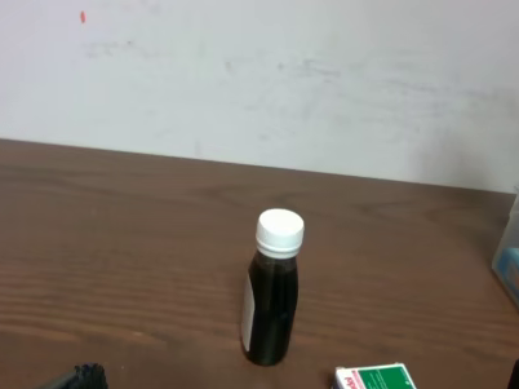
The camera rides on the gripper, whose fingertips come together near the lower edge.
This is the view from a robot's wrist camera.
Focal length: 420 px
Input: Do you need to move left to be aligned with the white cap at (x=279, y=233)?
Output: Yes
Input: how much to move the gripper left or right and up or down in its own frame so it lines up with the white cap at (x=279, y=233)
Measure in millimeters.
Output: 11 left, then 42 down
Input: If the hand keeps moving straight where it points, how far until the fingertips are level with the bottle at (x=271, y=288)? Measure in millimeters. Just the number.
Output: 161
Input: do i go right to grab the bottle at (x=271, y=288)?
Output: No
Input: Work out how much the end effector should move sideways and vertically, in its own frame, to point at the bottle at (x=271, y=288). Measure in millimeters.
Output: 16 left, then 81 down
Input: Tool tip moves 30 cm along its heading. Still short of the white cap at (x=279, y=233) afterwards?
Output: No
